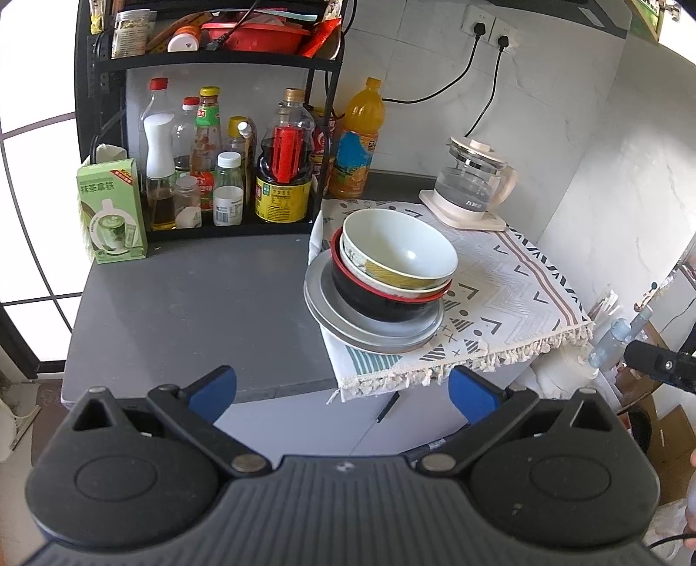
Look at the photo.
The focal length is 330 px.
* **camera range to the green carton @ (112, 213):** 40.4 cm
* **line length the green carton @ (112, 213) to the white bowl @ (399, 247):** 45.7 cm
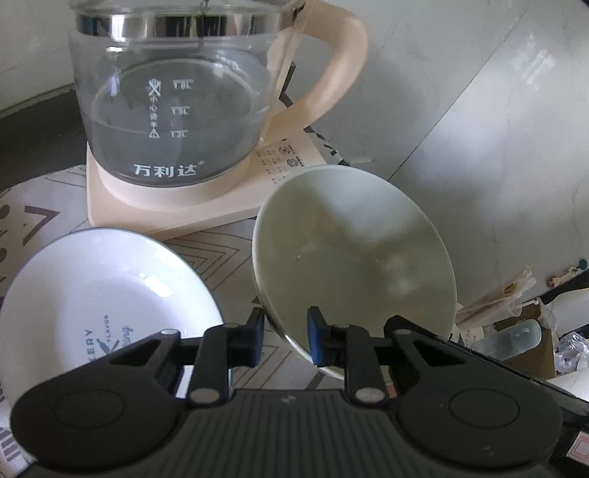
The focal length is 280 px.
* **camera range to the pale green bowl @ (352, 255):** 22.9 cm
* **line length the white plate @ (102, 300) to the pale green bowl @ (352, 255):** 20.3 cm
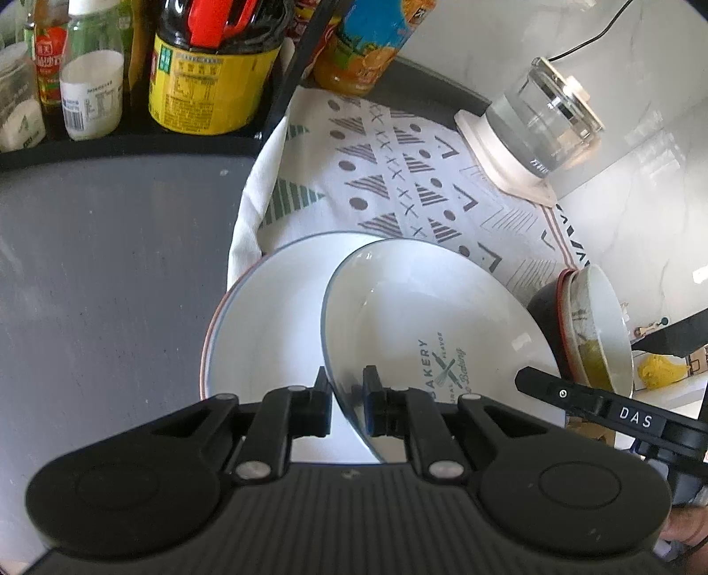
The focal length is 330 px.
* **camera range to the printed plate @ (425, 319):** 21.3 cm
* **line length point (438, 169) to the printed plate @ (425, 319):** 26.5 cm
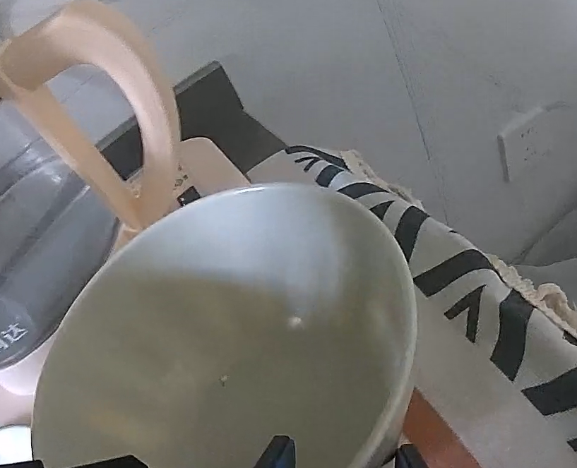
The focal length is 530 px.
* **camera range to the hanging cloth @ (542, 354):** 19.2 cm
* **line length the hanging cloth @ (542, 354) to point (191, 216):** 15.5 cm
